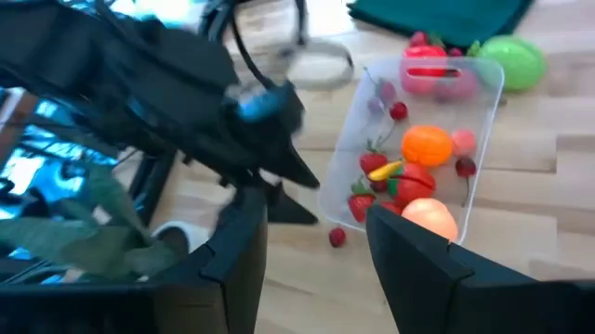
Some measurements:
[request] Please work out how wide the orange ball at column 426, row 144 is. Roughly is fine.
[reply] 5 cm
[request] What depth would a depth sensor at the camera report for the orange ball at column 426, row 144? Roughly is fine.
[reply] 32 cm
